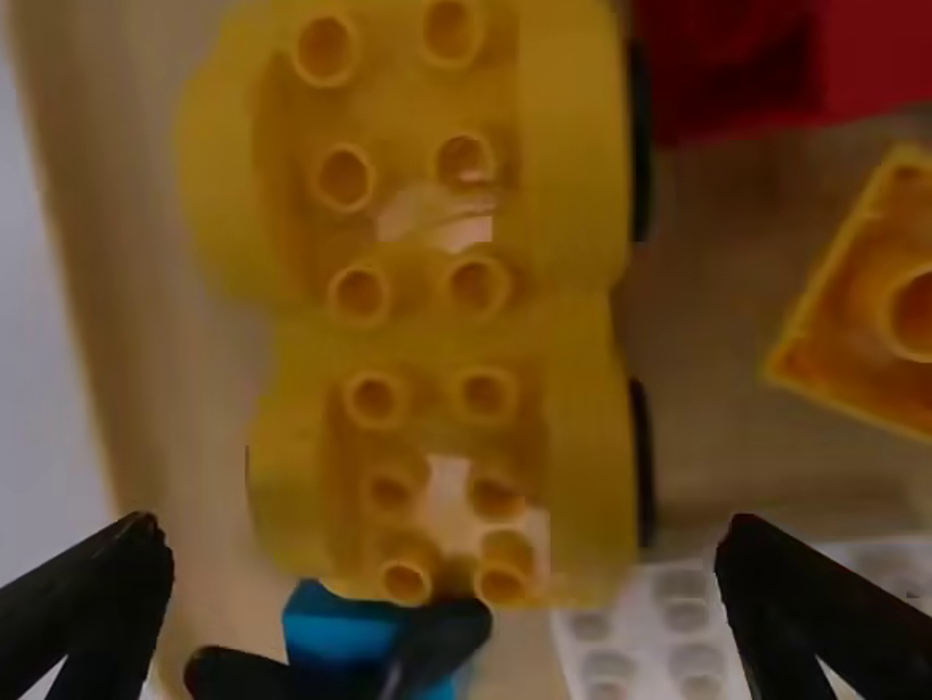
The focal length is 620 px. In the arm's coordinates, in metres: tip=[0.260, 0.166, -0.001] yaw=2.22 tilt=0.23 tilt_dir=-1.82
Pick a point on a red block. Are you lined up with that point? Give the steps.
Red block: pixel (741, 31)
Spot straight below the gripper: (443, 533)
Offset right in the picture: about 0.036 m
Offset up in the picture: about 0.072 m
Picture right, in the arm's axes = (cos(yaw), sin(yaw)) = (cos(2.22), sin(2.22)) = (-0.605, 0.797)
Picture up, in the arm's axes = (-sin(yaw), cos(yaw)) = (-0.797, -0.605)
Move = offset right * picture right + offset up * picture up = 0.036 * (-0.605, 0.797) + 0.072 * (-0.797, -0.605) = (-0.079, -0.015) m
New position = tip + move = (0.260, 0.166) + (-0.079, -0.015) = (0.181, 0.151) m
Length of the move = sqrt((-0.079)^2 + (-0.015)^2) = 0.080 m
Lined up (within 0.02 m)? 0.080 >= 0.02, so no
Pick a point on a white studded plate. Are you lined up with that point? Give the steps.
White studded plate: pixel (629, 621)
Spot straight below the gripper: (443, 533)
Offset right in the picture: about 0.033 m
Offset up in the picture: about -0.028 m
Picture right, in the arm's axes = (cos(yaw), sin(yaw)) = (cos(2.22), sin(2.22)) = (-0.605, 0.797)
Picture up, in the arm's axes = (-sin(yaw), cos(yaw)) = (-0.797, -0.605)
Move = offset right * picture right + offset up * picture up = 0.033 * (-0.605, 0.797) + (-0.028) * (-0.797, -0.605) = (0.002, 0.043) m
New position = tip + move = (0.260, 0.166) + (0.002, 0.043) = (0.262, 0.209) m
Length of the move = sqrt(0.002^2 + 0.043^2) = 0.043 m
Lined up (within 0.02 m)? 0.043 >= 0.02, so no
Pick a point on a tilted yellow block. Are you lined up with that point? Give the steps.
Tilted yellow block: pixel (869, 303)
Spot straight below the gripper: (443, 533)
Offset right in the picture: about 0.056 m
Offset up in the picture: about 0.039 m
Picture right, in the arm's axes = (cos(yaw), sin(yaw)) = (cos(2.22), sin(2.22)) = (-0.605, 0.797)
Picture up, in the arm's axes = (-sin(yaw), cos(yaw)) = (-0.797, -0.605)
Move = offset right * picture right + offset up * picture up = 0.056 * (-0.605, 0.797) + 0.039 * (-0.797, -0.605) = (-0.065, 0.021) m
New position = tip + move = (0.260, 0.166) + (-0.065, 0.021) = (0.195, 0.187) m
Length of the move = sqrt((-0.065)^2 + 0.021^2) = 0.068 m
Lined up (within 0.02 m)? 0.068 >= 0.02, so no
